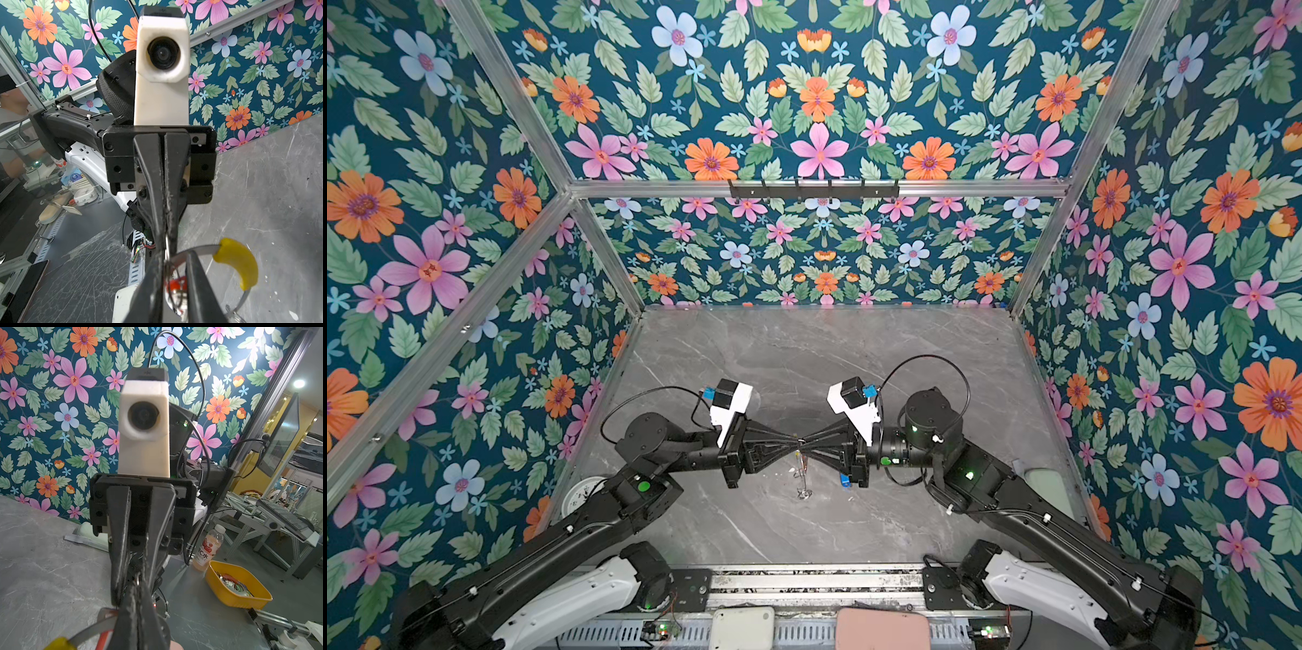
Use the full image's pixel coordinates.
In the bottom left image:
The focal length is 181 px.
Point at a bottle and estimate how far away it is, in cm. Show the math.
Location: (208, 547)
Opposite edges: (197, 569), (221, 525)
Apparent span = sqrt((221 - 197)^2 + (569 - 525)^2) = 50 px
Real span ≈ 19.8 cm
Distance from the camera = focal length * real span / apparent span = 181 * 19.8 / 50 = 71.7 cm
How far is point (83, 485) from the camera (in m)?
0.738
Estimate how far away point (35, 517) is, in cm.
63.7
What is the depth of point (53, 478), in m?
0.724
